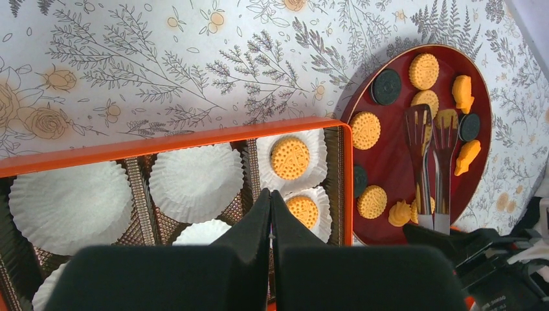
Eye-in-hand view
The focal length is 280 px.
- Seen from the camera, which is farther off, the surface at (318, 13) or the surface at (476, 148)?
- The surface at (476, 148) is deeper.
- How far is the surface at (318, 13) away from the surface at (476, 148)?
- The distance is about 13.6 in.
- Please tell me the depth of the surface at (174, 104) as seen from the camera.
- It's about 10.7 in away.
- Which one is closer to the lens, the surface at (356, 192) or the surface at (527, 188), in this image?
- The surface at (356, 192) is nearer the lens.
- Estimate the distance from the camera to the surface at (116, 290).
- Its depth is about 1.2 in.
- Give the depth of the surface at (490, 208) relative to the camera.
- Around 21.3 in.
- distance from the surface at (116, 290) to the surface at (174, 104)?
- It comes to 10.4 in.
